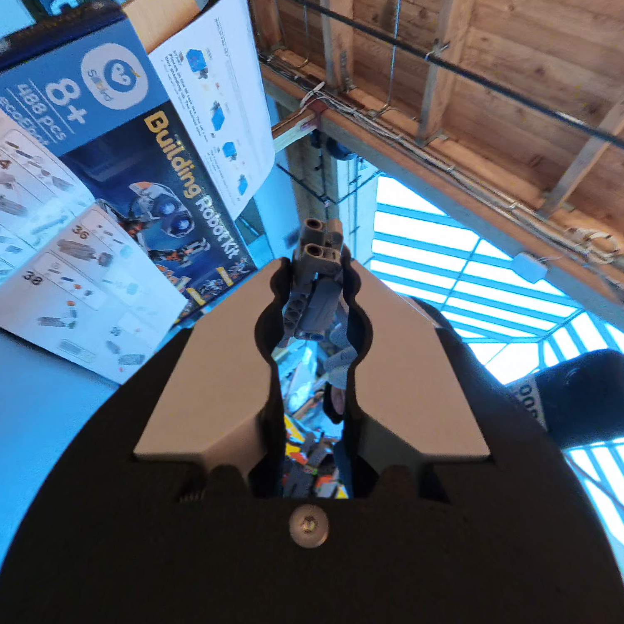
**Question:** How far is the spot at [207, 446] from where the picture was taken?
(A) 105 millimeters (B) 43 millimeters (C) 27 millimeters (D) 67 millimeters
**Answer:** D

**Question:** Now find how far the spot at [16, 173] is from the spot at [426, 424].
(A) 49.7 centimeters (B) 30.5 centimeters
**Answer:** B

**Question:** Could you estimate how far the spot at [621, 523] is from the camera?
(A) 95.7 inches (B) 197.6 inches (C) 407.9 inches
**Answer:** B

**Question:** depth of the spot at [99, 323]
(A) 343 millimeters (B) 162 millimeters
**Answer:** A

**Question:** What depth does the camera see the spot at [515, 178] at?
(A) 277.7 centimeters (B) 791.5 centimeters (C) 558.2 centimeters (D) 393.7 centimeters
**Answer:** A

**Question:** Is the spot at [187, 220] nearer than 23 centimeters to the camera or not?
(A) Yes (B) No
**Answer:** B

